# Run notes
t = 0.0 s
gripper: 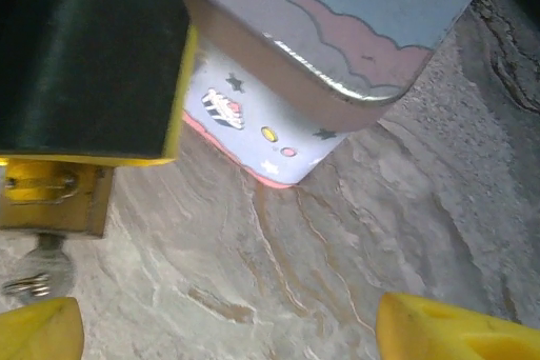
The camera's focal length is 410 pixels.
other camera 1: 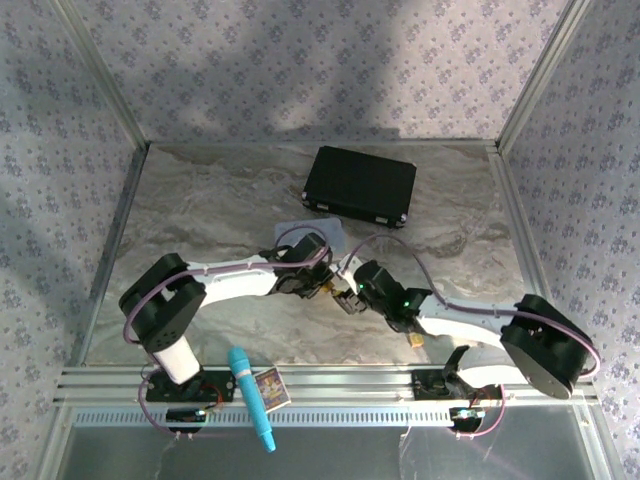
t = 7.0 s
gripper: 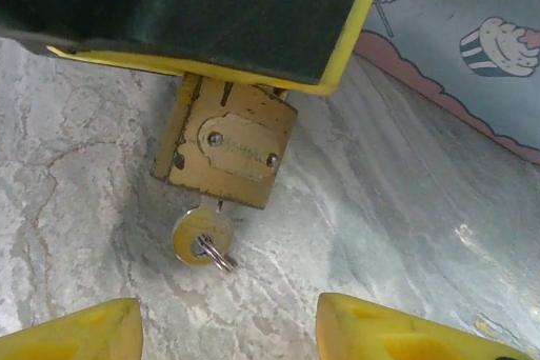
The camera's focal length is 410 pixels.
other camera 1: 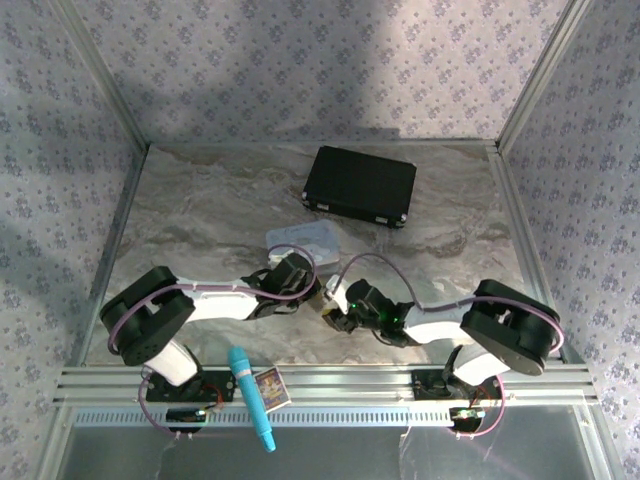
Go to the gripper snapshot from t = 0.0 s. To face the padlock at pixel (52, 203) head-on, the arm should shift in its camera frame up.
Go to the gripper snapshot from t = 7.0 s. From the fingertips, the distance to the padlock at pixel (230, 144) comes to 0.04 m.
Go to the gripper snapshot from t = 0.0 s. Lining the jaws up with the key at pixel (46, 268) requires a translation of 0.04 m left and 0.01 m up.
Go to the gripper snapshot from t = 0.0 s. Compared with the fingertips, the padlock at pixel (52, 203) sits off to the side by 0.04 m left.
